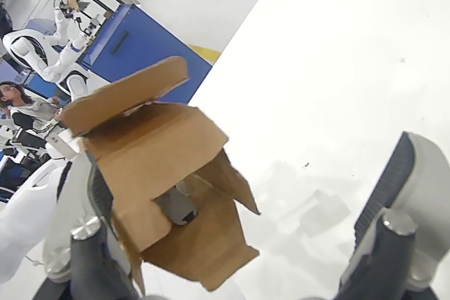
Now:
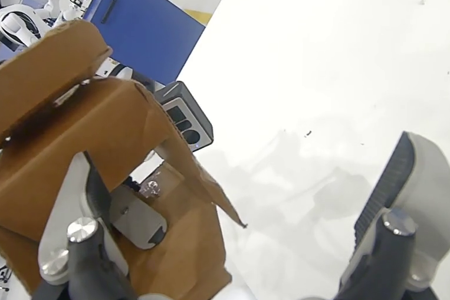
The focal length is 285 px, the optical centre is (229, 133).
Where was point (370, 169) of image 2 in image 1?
[356, 193]
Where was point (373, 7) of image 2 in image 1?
[360, 61]
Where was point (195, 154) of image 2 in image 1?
hidden
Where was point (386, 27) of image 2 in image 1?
[370, 78]
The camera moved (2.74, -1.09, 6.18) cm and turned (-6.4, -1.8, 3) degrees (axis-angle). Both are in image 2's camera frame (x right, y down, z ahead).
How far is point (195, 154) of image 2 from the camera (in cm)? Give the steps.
Same point in image 1: hidden, so can't triangulate
Estimated depth: about 55.4 cm
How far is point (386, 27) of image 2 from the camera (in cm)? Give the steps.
Same point in image 1: (370, 78)
Lens distortion: small
Without the rotation = (370, 78) rotated by (6.4, 1.8, -3) degrees = (382, 35)
Disparity in y = 35 - 27 = 8 px, too small to triangulate
Estimated depth: about 35.6 cm
